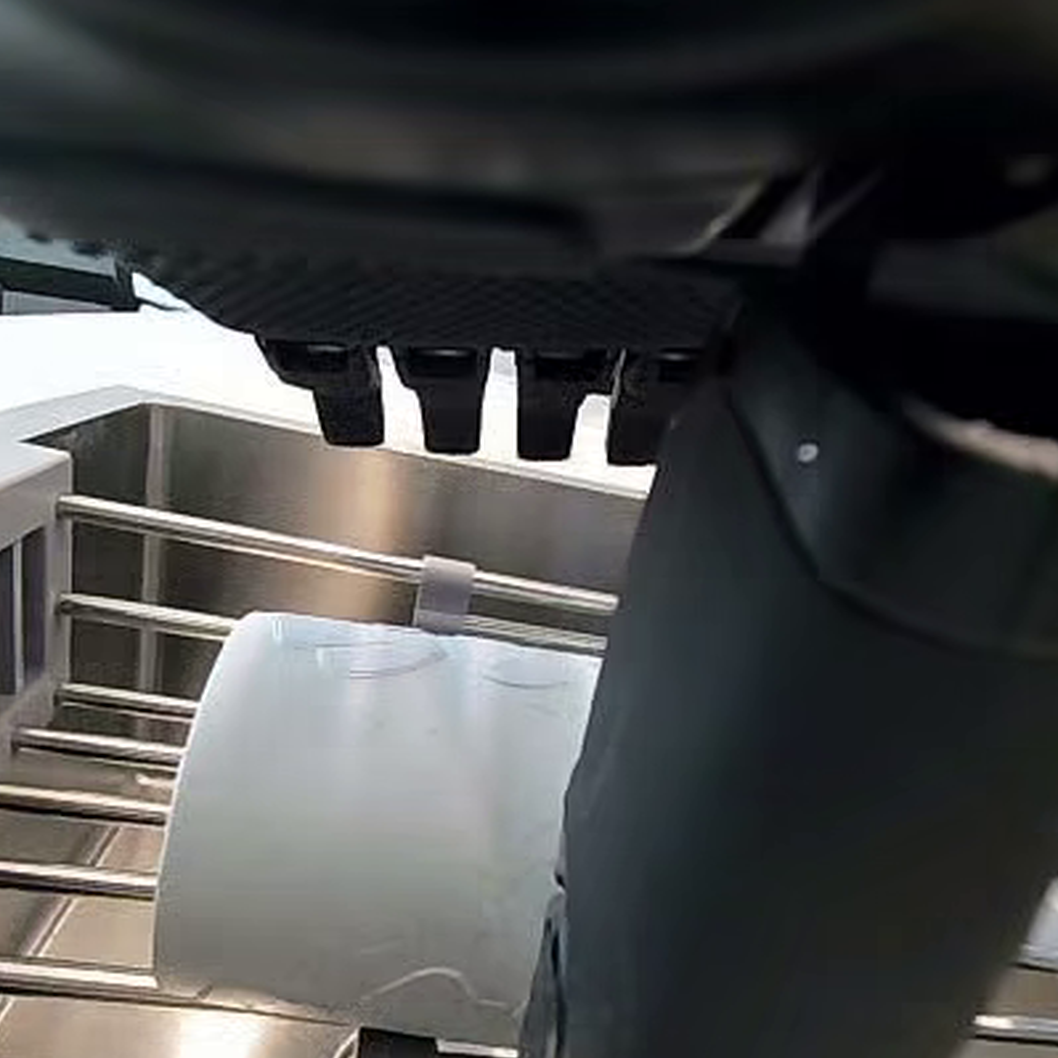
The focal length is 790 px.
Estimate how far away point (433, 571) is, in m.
0.235
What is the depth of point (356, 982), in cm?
11.8
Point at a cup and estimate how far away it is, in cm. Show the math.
Position in the image: (375, 818)
Edges: (332, 1013), (403, 630)
Apparent size = sqrt((403 - 332)^2 + (1013 - 630)^2) = 390 px
Physical size ≈ 6.2 cm
Distance from the camera = focal length * physical size / apparent size = 790 * 6.2 / 390 = 12.6 cm
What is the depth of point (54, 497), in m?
0.227
